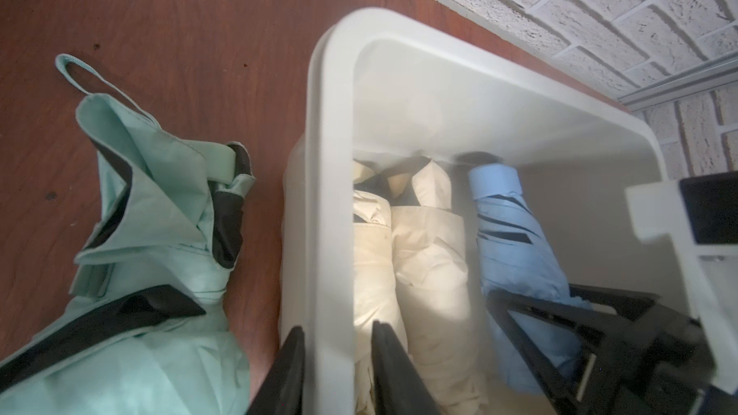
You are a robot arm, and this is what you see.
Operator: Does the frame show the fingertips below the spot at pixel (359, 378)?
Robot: No.
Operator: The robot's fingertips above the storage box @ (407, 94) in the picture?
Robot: No.
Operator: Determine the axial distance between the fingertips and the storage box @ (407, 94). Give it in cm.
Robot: 8.4 cm.
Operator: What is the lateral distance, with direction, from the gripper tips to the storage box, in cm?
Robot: Right 3.3 cm.
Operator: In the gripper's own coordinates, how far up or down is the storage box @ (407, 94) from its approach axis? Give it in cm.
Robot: Up 6.1 cm.
